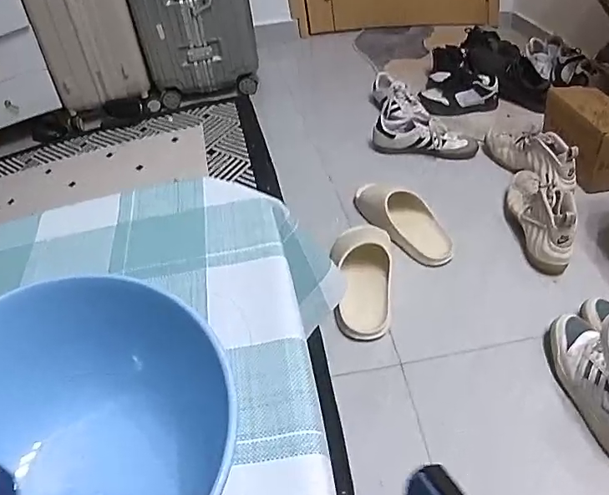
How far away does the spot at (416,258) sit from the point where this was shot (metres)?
Its depth is about 1.095 metres.

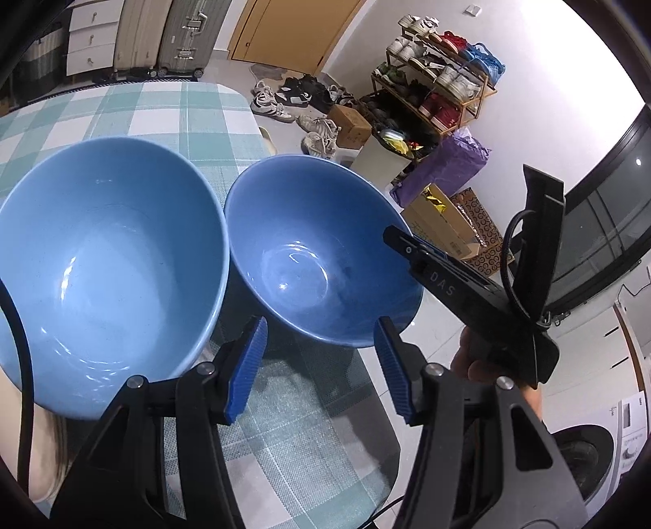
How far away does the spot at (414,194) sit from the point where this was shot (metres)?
Its depth is about 1.469 metres.

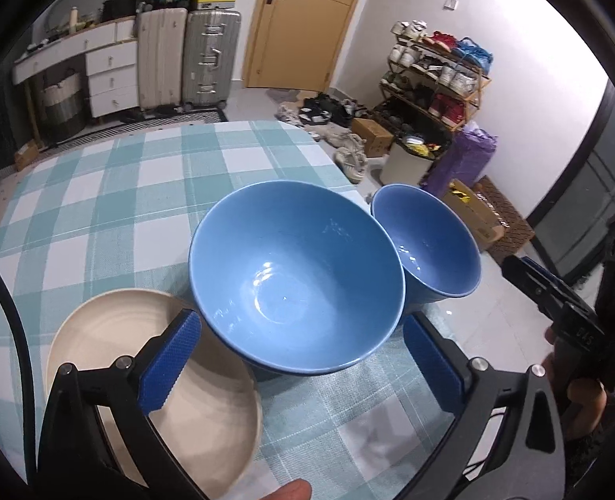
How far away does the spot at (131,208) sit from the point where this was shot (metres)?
Its depth is about 0.318 metres.

